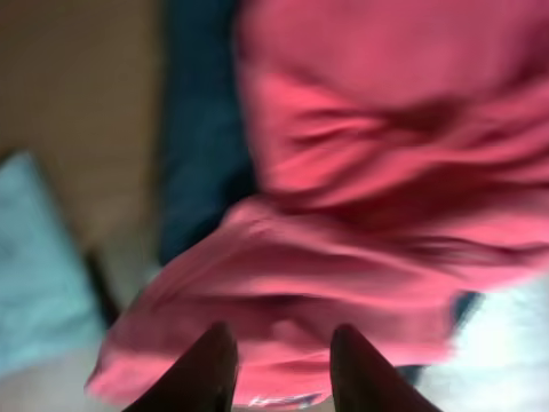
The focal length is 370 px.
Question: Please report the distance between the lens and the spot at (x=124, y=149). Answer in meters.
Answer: about 0.269 meters

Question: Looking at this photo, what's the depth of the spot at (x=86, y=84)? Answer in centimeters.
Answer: about 25.6 centimeters

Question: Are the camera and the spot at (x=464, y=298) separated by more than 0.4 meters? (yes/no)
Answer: no

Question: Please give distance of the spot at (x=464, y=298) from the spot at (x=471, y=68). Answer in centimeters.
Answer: about 14.7 centimeters

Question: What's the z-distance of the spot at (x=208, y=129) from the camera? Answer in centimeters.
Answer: about 24.9 centimeters

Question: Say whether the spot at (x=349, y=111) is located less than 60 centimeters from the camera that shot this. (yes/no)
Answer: yes

